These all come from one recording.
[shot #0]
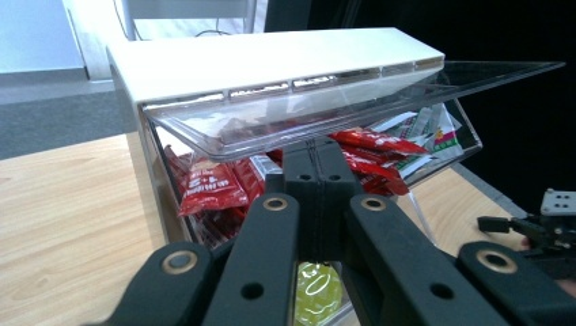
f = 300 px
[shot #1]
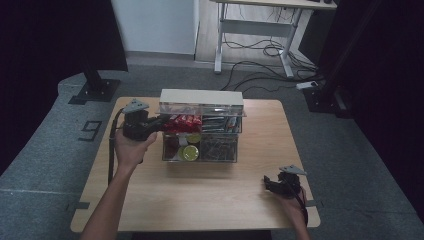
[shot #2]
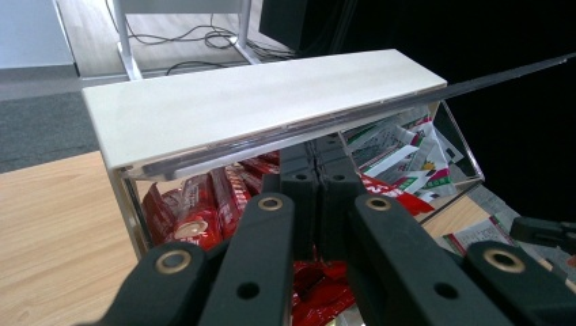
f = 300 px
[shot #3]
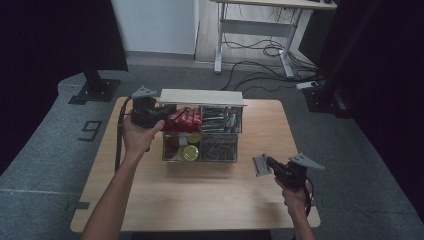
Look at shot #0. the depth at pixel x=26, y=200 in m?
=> ~0.355 m.
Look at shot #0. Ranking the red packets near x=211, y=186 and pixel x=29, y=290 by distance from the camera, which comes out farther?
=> Pixel x=29, y=290.
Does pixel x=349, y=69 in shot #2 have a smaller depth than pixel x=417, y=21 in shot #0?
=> Yes.
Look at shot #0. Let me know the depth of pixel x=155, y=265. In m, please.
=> ~0.058 m.
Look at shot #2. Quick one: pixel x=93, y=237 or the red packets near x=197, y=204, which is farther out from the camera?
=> Pixel x=93, y=237.
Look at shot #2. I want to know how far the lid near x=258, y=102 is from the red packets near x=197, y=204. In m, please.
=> ~0.069 m.
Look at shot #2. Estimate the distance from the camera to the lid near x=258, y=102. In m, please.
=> ~0.175 m.
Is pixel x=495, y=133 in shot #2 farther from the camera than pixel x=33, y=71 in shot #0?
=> No.
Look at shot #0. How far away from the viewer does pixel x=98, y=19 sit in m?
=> ~2.088 m.
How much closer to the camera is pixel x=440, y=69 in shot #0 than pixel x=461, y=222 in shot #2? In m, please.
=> 0.239 m.
